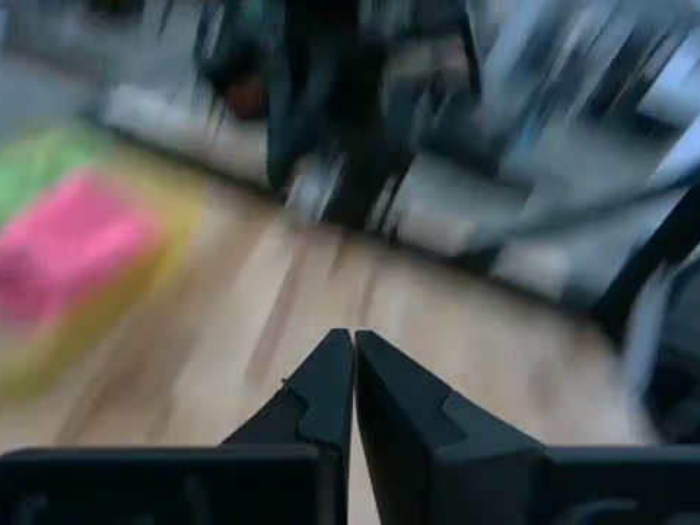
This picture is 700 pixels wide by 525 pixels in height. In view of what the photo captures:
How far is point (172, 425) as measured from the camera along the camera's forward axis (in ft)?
1.015

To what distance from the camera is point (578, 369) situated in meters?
0.546

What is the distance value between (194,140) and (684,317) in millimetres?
697

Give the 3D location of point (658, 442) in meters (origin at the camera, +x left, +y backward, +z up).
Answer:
(-0.305, -0.491, -0.179)

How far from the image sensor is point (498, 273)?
24.96 inches

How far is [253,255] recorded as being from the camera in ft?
1.629

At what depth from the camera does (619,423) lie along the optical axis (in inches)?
19.38

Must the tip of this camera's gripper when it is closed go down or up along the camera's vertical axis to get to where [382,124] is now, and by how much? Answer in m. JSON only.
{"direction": "up", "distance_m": 0.104}

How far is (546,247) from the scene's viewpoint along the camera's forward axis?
2.088 ft

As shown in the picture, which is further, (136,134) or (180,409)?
(136,134)

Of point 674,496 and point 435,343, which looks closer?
point 674,496

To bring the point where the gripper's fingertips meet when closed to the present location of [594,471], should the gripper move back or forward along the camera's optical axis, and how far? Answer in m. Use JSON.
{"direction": "back", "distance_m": 0.073}

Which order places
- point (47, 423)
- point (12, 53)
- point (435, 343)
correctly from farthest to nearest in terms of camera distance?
point (12, 53), point (435, 343), point (47, 423)

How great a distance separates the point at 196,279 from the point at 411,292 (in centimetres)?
24.6

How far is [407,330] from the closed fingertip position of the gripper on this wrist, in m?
0.388

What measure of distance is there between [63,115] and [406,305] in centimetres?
49.6

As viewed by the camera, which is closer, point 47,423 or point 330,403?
point 330,403

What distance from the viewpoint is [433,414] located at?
0.067 meters

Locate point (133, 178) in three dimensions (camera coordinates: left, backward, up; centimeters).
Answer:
(25.2, -52.7, 9.7)

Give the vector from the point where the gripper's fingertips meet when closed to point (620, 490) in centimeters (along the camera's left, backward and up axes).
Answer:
(-2.0, 7.3, 0.3)

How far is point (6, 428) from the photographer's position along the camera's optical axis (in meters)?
0.266

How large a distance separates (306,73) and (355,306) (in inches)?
10.65

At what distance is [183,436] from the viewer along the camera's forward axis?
306 mm

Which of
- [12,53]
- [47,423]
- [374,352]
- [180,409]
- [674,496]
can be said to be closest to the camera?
[674,496]

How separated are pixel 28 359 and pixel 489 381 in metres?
0.395

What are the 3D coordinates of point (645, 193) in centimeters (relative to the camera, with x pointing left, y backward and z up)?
(-33.5, -56.7, 7.9)

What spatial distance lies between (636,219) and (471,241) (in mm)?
188
